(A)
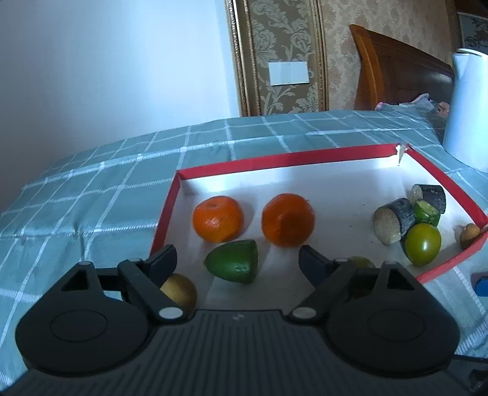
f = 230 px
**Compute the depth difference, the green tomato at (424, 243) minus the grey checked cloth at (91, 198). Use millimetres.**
-174 millimetres

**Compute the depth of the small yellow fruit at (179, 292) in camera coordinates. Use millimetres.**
132 millimetres

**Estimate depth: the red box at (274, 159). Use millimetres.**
263 millimetres

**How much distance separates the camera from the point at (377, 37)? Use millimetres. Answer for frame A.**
791 millimetres

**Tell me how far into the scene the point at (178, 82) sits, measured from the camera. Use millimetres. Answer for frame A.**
712 millimetres

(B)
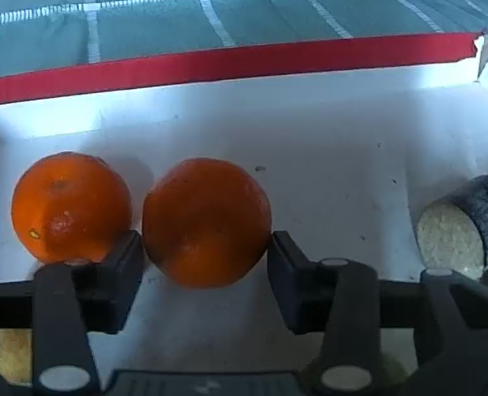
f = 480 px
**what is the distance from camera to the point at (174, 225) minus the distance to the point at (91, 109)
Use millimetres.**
-89 millimetres

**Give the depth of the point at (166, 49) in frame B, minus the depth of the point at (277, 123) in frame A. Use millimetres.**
-187 millimetres

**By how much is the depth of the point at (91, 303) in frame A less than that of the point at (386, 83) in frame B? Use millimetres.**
207 millimetres

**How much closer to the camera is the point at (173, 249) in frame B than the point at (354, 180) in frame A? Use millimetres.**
121 millimetres

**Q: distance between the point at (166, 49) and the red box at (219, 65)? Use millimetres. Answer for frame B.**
86 millimetres

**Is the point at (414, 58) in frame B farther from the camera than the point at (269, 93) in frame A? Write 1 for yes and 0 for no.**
0

